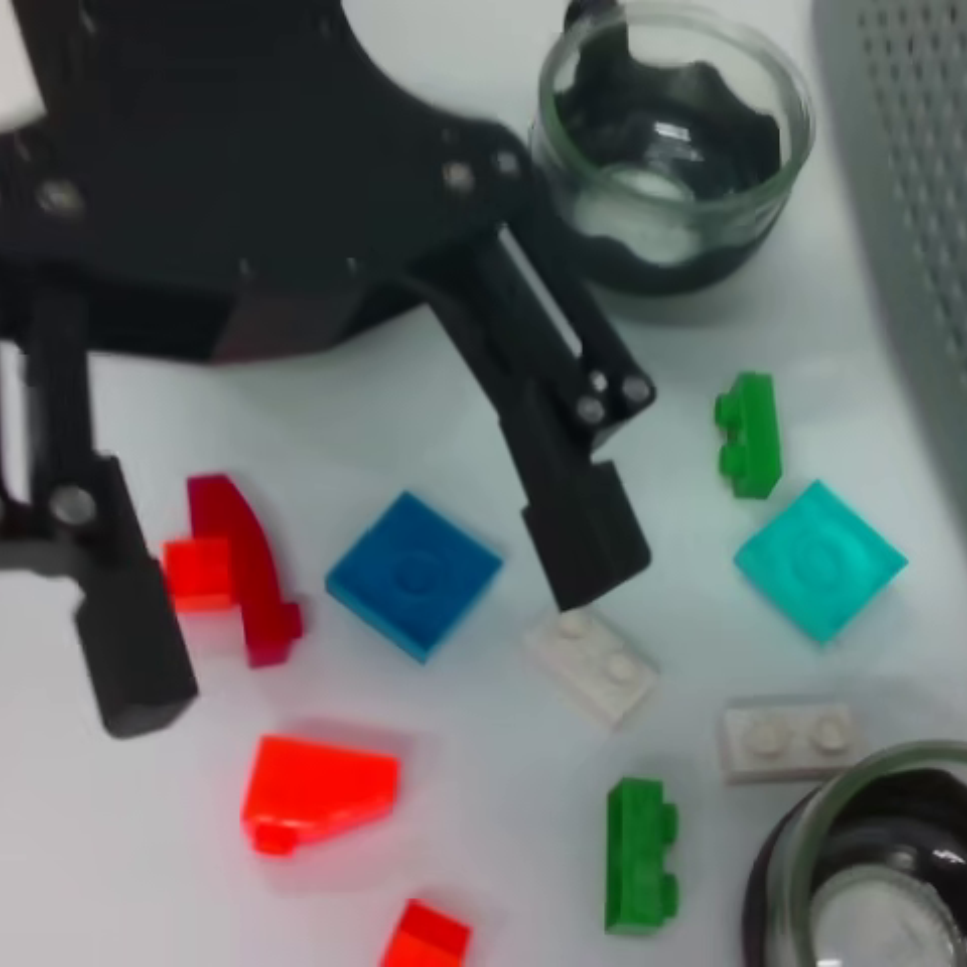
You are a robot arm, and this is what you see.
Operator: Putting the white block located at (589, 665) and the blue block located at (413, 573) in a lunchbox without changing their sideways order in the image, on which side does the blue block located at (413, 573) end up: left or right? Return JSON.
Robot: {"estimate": "left"}
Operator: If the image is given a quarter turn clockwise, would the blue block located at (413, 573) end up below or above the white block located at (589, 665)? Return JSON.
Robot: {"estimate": "above"}
